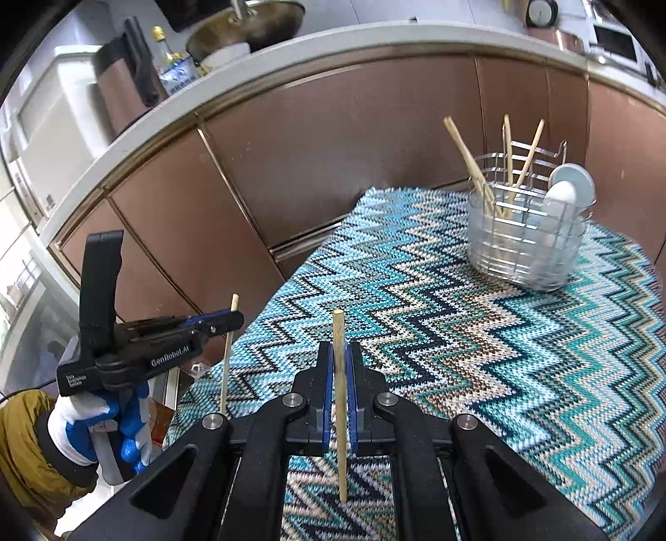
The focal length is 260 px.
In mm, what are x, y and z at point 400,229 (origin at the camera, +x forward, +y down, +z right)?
(397, -86, 97)

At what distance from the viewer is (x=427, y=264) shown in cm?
32.8

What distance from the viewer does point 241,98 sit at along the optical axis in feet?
1.065

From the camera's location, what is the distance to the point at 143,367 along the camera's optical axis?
0.387 ft

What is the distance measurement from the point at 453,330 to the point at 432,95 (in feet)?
1.467

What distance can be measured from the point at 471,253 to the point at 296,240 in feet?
1.214

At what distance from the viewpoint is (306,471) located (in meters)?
0.194

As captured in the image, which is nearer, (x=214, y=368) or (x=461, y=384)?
(x=461, y=384)

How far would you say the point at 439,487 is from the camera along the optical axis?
0.039 metres

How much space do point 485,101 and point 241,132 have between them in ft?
1.720

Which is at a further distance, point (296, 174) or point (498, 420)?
point (296, 174)

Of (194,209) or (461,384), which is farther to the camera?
(194,209)

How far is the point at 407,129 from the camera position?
0.431m

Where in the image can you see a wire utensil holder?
(524, 237)

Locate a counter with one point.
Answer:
(291, 45)

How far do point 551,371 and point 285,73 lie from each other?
0.548m

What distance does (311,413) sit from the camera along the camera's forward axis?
0.235 ft

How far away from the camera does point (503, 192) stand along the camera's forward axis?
8.26 inches

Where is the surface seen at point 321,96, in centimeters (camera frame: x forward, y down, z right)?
(35.8, -32.3, -3.2)
